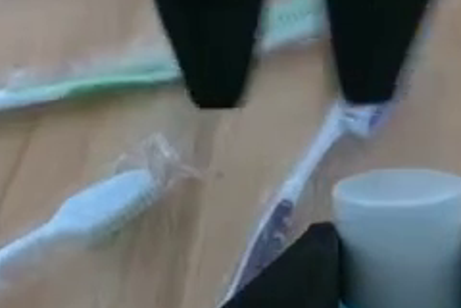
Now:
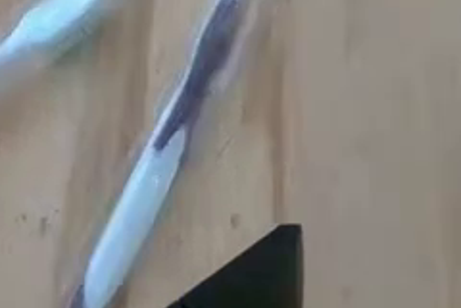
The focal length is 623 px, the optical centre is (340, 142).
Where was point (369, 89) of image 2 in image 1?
out of view
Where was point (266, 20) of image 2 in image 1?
hidden
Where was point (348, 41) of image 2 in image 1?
hidden
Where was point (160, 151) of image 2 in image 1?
out of view
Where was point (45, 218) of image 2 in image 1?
out of view
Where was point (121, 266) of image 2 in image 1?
out of view
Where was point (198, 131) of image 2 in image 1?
out of view
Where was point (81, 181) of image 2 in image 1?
out of view
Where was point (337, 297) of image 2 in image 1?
out of view
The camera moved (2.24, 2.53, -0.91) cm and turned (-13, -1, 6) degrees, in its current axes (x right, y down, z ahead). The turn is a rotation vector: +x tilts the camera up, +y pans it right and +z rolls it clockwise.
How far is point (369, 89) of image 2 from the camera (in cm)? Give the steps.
Same point in image 1: out of view, so can't triangulate
Depth by eye ≈ 19.7 cm
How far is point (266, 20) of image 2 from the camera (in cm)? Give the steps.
Same point in image 1: hidden, so can't triangulate
Depth by eye ≈ 21.2 cm
